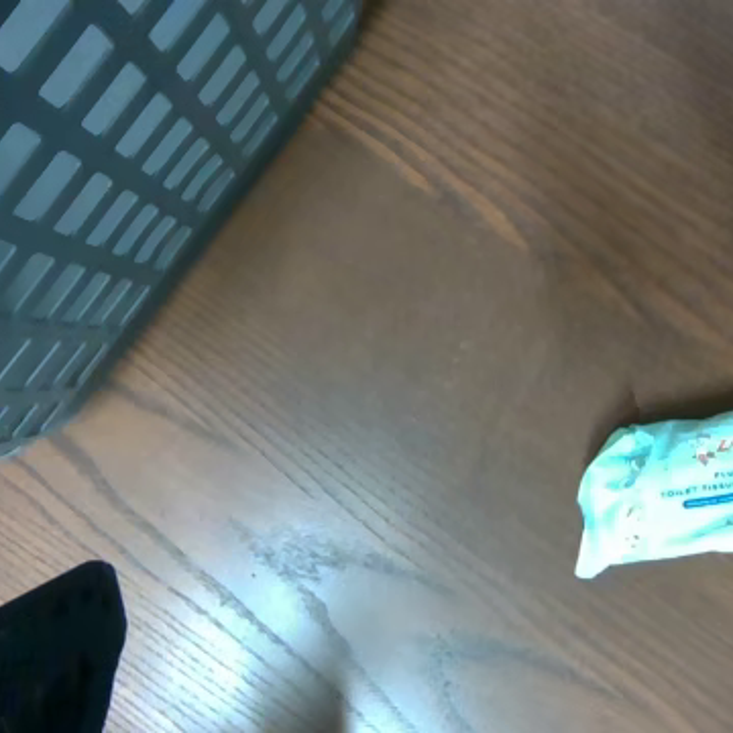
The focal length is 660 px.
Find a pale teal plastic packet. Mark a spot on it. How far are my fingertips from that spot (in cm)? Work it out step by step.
Where the fingertips would meet: pixel (425, 601), depth ~ 9.5 cm
Pale teal plastic packet: pixel (697, 485), depth ~ 33.7 cm
Forward = object depth - fingertip depth = 33.7 - 9.5 = 24.2 cm
Right of the fingertips ~ 13.7 cm
Down from the fingertips ~ 2.7 cm
Straight-line distance = sqrt(forward**2 + right**2 + down**2) = sqrt(24.2**2 + 13.7**2 + 2.7**2) = 27.9 cm
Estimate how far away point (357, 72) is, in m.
0.382
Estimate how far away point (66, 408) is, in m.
0.359
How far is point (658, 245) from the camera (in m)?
0.369
